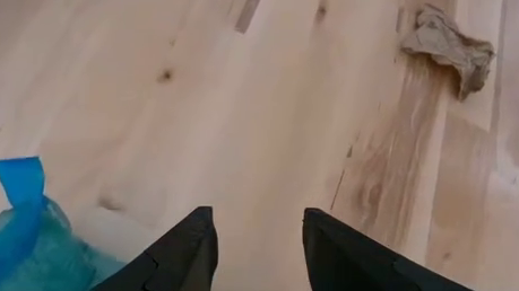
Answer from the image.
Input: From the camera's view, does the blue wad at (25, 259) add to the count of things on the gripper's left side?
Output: Yes.
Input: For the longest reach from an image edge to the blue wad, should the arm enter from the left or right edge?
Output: Right.
